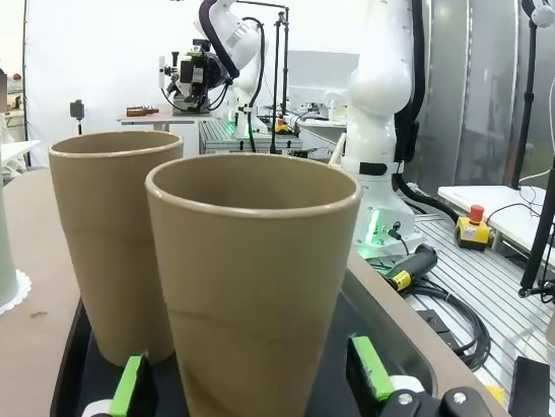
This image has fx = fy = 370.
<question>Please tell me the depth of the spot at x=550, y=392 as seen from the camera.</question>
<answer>I'd estimate 363mm.</answer>
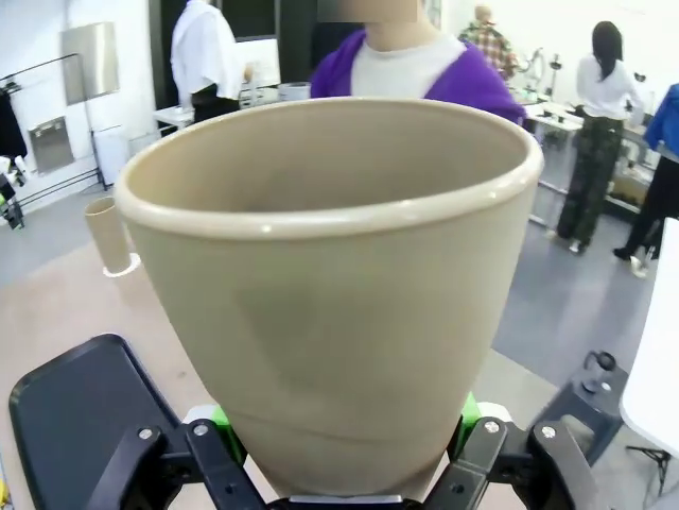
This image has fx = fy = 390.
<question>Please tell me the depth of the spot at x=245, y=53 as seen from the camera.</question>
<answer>I'd estimate 2560mm.</answer>
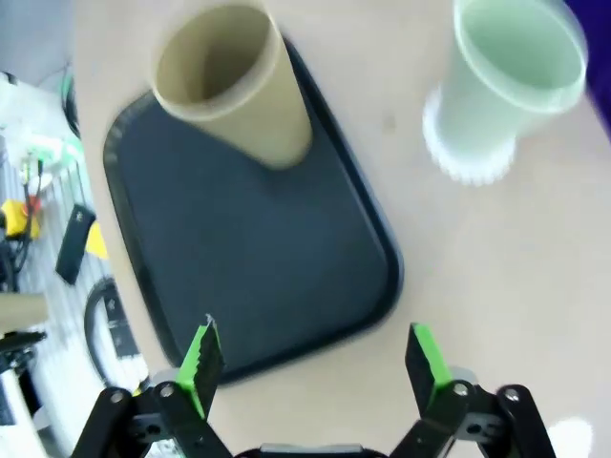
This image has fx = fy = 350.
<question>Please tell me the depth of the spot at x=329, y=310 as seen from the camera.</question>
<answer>I'd estimate 316mm.</answer>
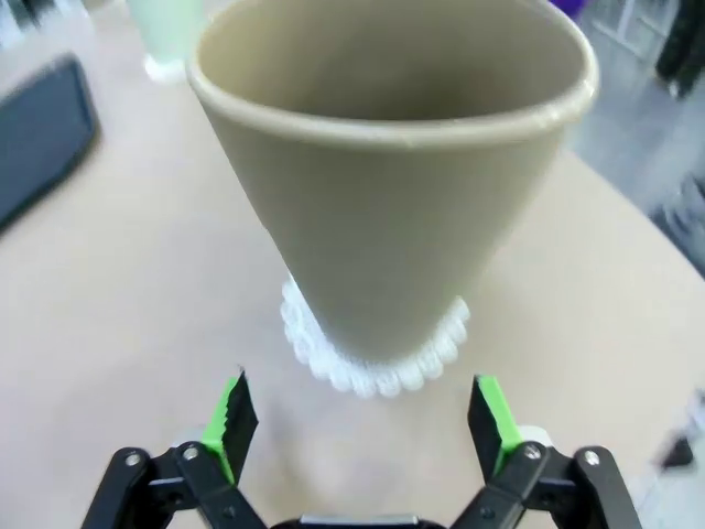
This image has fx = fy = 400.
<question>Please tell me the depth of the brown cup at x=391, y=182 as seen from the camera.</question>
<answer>I'd estimate 62mm.</answer>
